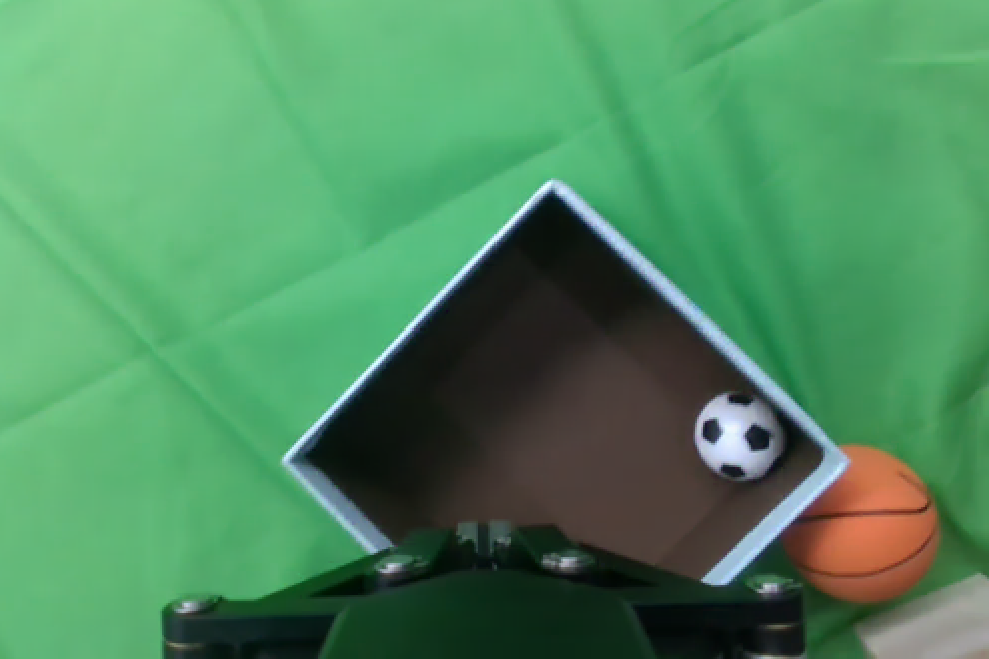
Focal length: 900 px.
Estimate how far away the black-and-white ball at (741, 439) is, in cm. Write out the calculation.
Actual size ≈ 3.4 cm
Opposite edges: (706, 404), (770, 468)
Size in the image = sqrt((770 - 706)^2 + (468 - 404)^2) = 91 px
Distance = focal length * actual size / size in the image = 900 * 3.4 / 91 = 33.6 cm
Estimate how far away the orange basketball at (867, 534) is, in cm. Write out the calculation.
Actual size ≈ 5.6 cm
Opposite edges: (827, 593), (911, 471)
Size in the image = sqrt((911 - 827)^2 + (593 - 471)^2) = 148 px
Distance = focal length * actual size / size in the image = 900 * 5.6 / 148 = 34.1 cm
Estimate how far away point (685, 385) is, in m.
0.388
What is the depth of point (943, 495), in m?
0.379
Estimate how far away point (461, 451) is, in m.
0.400
